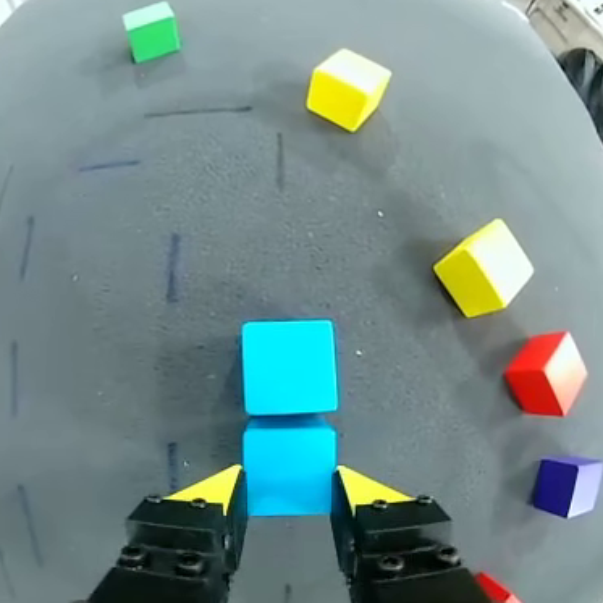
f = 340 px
How far back from the lens is the yellow cube near 487,269? In cm, please. ~12.0 centimeters
1.5 centimeters: is the blue cube near 285,354 wider than that? Yes
How far from the camera would you say the blue cube near 285,354 is? In cm, please. ~10.8 centimeters
What distance separates the purple cube near 555,479 from the yellow cube near 487,269? In cm, please. ~12.4 centimeters
Along the viewing direction, how far away is the purple cube near 555,479? In cm, please. ~13.2 centimeters
